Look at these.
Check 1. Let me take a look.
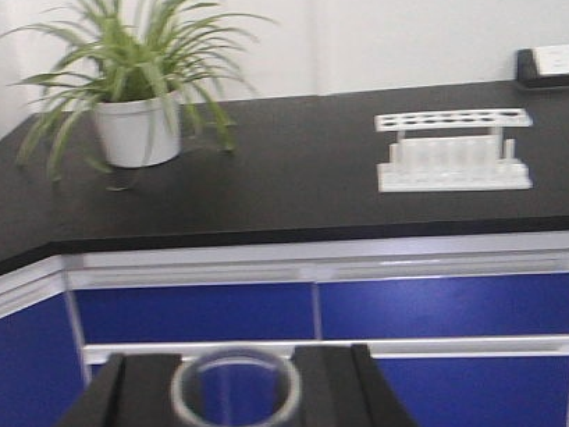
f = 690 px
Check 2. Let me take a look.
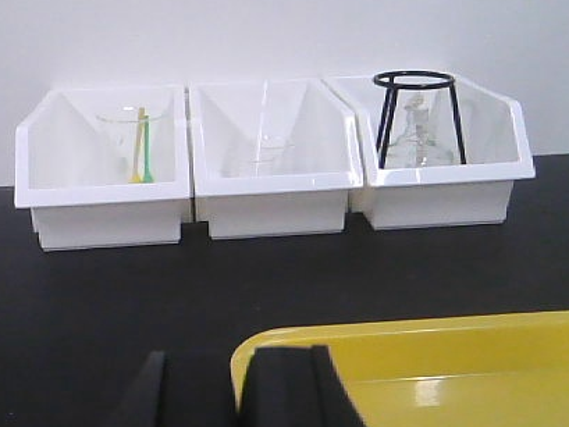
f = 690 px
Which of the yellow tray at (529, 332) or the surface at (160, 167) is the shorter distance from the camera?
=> The yellow tray at (529, 332).
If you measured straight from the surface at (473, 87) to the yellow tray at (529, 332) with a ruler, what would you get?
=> ~1.2 feet.
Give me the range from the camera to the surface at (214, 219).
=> ~2.1 feet.
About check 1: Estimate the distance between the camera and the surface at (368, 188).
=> ~3.6 feet.
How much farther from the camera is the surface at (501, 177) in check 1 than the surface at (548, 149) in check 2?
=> 0.5 feet.
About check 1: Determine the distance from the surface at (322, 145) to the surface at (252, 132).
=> ~0.6 feet.
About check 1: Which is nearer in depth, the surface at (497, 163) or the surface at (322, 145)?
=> The surface at (497, 163).
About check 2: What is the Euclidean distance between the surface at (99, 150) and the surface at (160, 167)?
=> ~0.3 feet.
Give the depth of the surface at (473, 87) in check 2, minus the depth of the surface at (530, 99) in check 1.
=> -2.3 feet.
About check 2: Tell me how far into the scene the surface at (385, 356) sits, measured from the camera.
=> ~1.4 feet.
